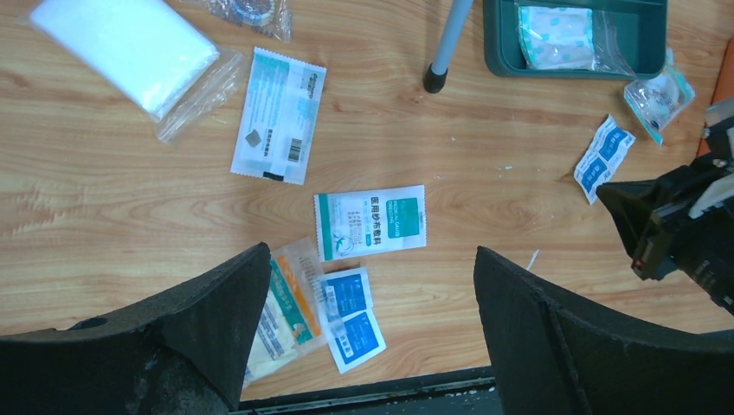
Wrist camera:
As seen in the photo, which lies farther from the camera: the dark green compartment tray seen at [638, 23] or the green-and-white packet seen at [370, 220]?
It's the dark green compartment tray.
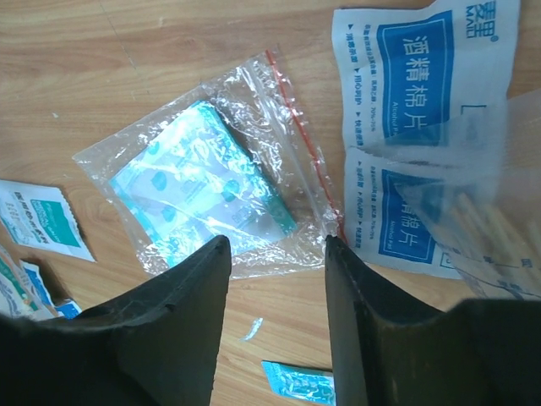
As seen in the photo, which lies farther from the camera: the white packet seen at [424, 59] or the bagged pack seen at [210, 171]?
It's the bagged pack.
